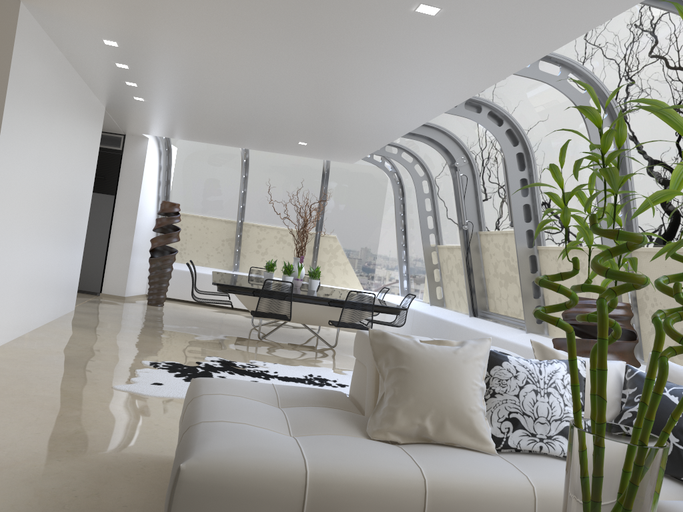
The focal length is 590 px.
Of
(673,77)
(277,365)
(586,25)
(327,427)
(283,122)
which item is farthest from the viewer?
(283,122)

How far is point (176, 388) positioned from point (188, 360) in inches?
49.9

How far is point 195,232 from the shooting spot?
1172 centimetres

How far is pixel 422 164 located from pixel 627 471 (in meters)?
8.76

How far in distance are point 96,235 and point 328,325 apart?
16.4 feet

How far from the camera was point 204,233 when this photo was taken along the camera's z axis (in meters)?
11.7

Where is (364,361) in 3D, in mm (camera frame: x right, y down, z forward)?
(126, 574, 3230)

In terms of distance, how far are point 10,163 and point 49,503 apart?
11.2 feet

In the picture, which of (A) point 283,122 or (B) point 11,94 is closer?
(B) point 11,94

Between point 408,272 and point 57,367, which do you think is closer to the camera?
point 57,367

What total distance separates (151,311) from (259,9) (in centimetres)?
636

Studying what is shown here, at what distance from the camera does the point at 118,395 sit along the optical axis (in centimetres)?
440

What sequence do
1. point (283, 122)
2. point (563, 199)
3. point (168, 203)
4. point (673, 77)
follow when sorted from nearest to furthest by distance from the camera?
point (563, 199) < point (673, 77) < point (283, 122) < point (168, 203)

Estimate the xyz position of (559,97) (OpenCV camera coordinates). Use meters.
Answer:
(2.12, -1.54, 5.74)

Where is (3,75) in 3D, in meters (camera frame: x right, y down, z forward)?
(-2.68, -1.43, 4.68)

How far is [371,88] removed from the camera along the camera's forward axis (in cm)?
563

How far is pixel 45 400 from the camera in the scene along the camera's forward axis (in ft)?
13.2

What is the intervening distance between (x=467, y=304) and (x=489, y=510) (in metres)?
6.86

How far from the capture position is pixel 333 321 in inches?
294

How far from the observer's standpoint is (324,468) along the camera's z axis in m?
2.18

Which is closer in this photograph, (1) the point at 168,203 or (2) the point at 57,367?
(2) the point at 57,367

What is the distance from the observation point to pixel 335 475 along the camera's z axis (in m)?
2.16

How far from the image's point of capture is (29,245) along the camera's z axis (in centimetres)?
585
